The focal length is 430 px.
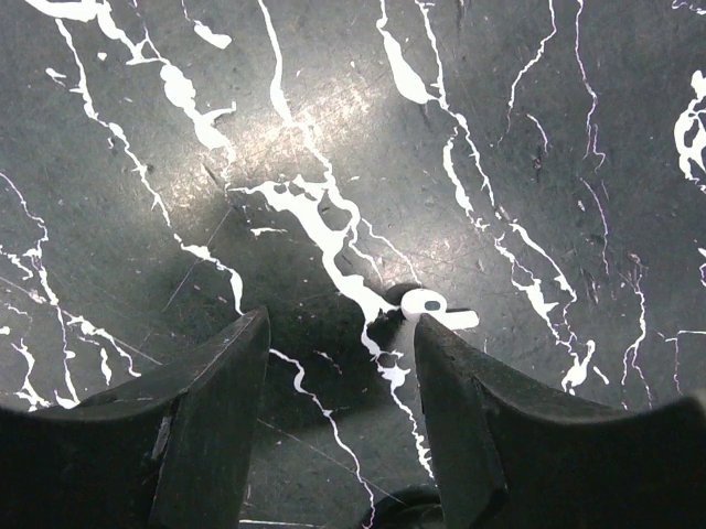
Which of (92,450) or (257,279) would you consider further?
(257,279)

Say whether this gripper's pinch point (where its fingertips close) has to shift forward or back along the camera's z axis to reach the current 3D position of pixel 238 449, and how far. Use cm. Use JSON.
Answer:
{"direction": "back", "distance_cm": 4.0}

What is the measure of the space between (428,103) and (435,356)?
91 millimetres

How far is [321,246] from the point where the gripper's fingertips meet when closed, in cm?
2.7

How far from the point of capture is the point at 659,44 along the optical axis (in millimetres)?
167

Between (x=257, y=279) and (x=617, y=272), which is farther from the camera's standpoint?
(x=617, y=272)

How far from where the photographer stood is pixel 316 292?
0.503 ft

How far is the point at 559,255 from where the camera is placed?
0.171m

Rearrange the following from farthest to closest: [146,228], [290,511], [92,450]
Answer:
[290,511], [146,228], [92,450]

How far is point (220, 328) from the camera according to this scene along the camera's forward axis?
14.8 cm

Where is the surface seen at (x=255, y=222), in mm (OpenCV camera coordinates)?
(-30, -15, 146)

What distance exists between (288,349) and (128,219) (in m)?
0.068

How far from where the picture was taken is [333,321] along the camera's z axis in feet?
0.513

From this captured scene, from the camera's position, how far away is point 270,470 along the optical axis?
0.524 feet

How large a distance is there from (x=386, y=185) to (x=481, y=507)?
4.17 inches

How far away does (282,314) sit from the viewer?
15.2 cm

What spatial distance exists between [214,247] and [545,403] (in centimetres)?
11.0

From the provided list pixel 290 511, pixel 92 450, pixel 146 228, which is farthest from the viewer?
pixel 290 511

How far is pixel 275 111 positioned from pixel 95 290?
82mm

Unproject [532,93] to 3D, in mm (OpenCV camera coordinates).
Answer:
(69, -65, 159)

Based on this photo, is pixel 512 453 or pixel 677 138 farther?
pixel 677 138

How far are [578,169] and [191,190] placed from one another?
0.144 meters

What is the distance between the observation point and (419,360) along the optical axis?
0.134m

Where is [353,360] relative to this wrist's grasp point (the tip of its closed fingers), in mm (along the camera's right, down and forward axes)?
(5, 16, 11)

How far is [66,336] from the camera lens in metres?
0.139

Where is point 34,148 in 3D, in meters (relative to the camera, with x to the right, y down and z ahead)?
(-0.094, -0.036, 0.129)

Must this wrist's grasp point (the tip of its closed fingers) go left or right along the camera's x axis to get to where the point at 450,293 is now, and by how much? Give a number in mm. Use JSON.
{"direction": "right", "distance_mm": 42}
